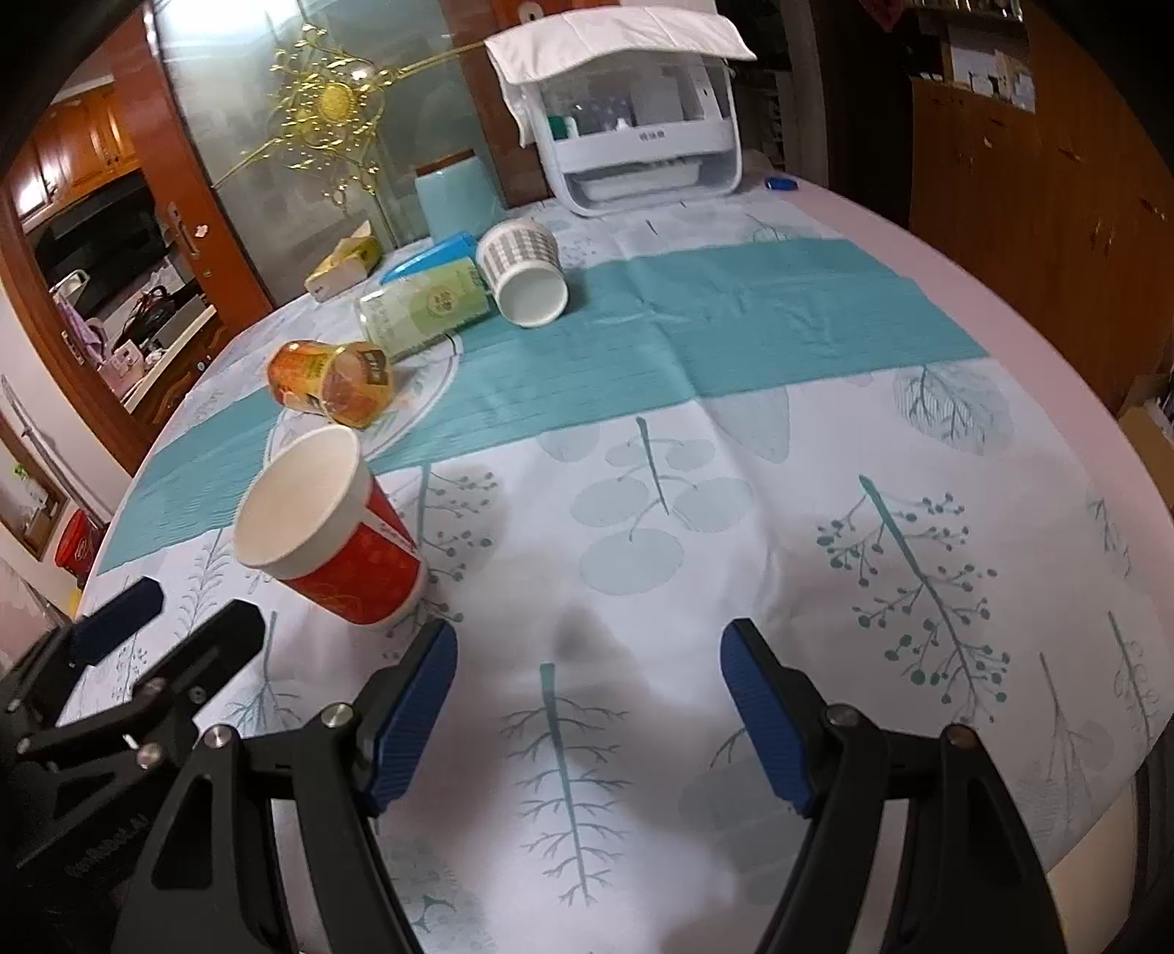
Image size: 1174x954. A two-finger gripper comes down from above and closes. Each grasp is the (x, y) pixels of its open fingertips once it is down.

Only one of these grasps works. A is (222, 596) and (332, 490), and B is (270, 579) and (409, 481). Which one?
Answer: B

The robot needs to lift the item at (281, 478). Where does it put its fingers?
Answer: [[273, 608], [398, 464]]

